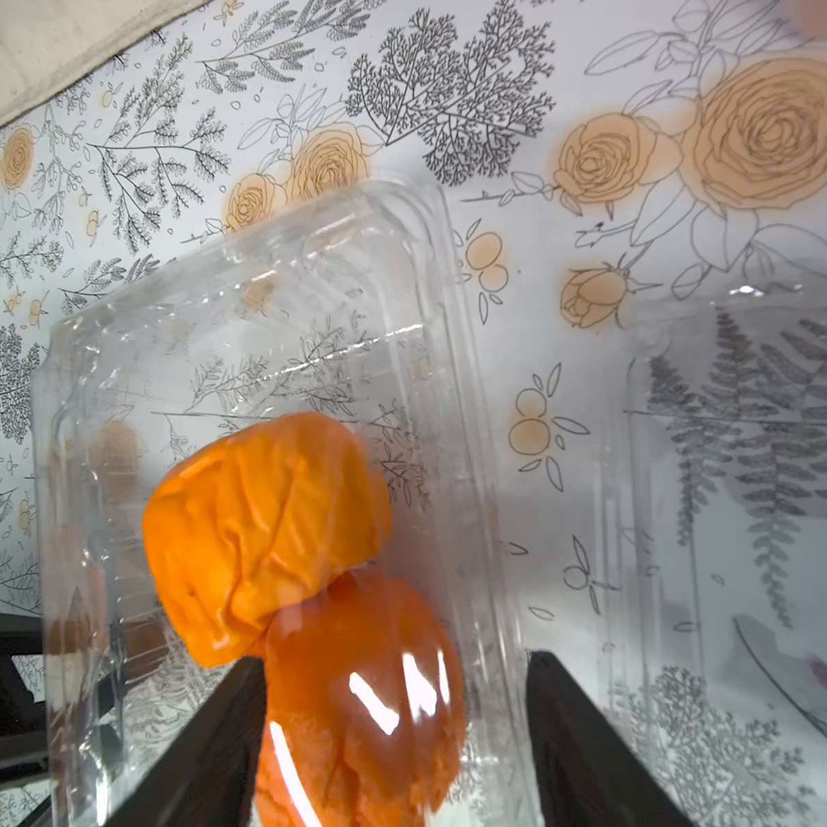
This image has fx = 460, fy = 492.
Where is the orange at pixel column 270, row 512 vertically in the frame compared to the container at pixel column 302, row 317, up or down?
down
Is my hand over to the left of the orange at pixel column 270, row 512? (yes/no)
no
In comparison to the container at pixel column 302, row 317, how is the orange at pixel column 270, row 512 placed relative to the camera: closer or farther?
closer
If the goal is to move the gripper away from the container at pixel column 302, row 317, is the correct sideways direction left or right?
right
